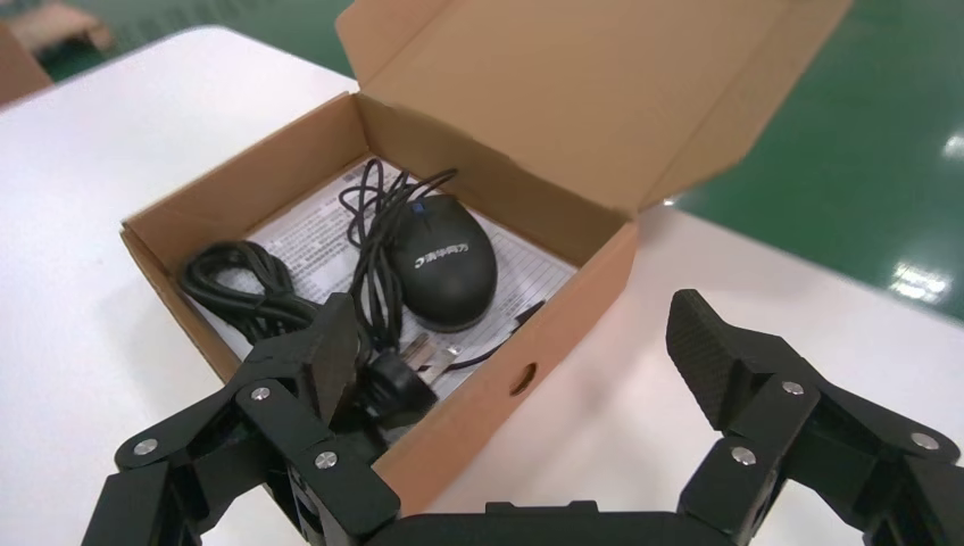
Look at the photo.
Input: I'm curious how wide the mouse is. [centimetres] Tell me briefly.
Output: About 5.8 cm, judging by the image.
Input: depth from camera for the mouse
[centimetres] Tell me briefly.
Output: About 27.7 cm.
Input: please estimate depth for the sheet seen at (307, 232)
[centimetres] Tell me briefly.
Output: It's roughly 35.3 cm from the lens.
